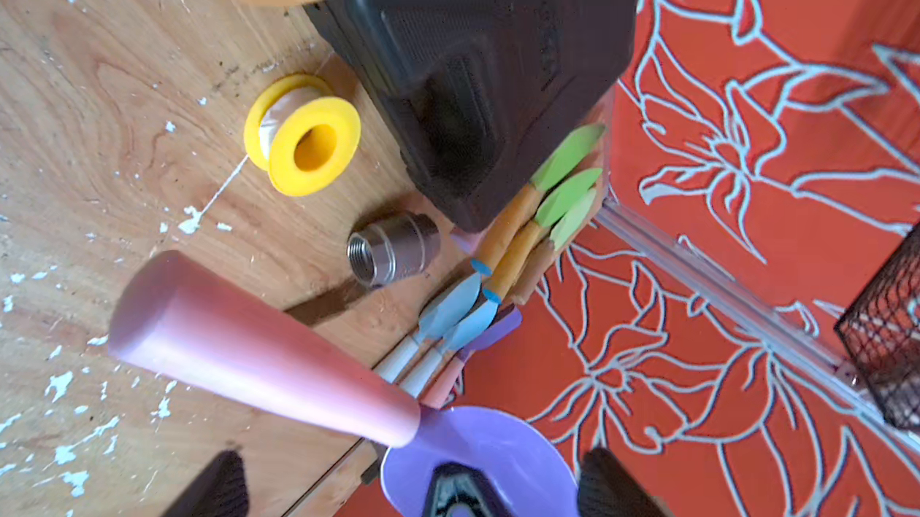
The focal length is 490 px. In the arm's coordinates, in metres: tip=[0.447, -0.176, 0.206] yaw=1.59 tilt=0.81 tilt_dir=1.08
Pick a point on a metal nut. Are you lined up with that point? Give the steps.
Metal nut: pixel (393, 249)
Going straight down, the gripper lands at: (82, 57)
Error right in the picture ≈ 0.116 m
Error up in the picture ≈ -0.176 m
Picture right, in the arm's axes = (cos(yaw), sin(yaw)) = (cos(1.59), sin(1.59)) = (-0.019, 1.000)
Picture up, in the arm's axes = (-sin(yaw), cos(yaw)) = (-1.000, -0.019)
Move = error right * picture right + error up * picture up = 0.116 * (-0.019, 1.000) + (-0.176) * (-1.000, -0.019) = (0.174, 0.119) m
Target = tip + move = (0.447, -0.176) + (0.174, 0.119) = (0.621, -0.057) m
Length of the move = sqrt(0.174^2 + 0.119^2) = 0.211 m
Lined up (within 0.02 m)? 0.211 >= 0.02, so no
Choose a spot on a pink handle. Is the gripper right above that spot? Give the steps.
Pink handle: pixel (262, 356)
Going straight down, the gripper lands at: (82, 57)
Error right in the picture ≈ -0.006 m (measured in the arm's xy plane; from this camera angle, the point appears right of the landing spot)
Error up in the picture ≈ -0.025 m
Picture right, in the arm's axes = (cos(yaw), sin(yaw)) = (cos(1.59), sin(1.59)) = (-0.019, 1.000)
Picture up, in the arm's axes = (-sin(yaw), cos(yaw)) = (-1.000, -0.019)
Move = error right * picture right + error up * picture up = -0.006 * (-0.019, 1.000) + (-0.025) * (-1.000, -0.019) = (0.025, -0.006) m
Target = tip + move = (0.447, -0.176) + (0.025, -0.006) = (0.472, -0.182) m
Length of the move = sqrt(0.025^2 + (-0.006)^2) = 0.026 m
Lined up (within 0.02 m)? 0.026 >= 0.02, so no
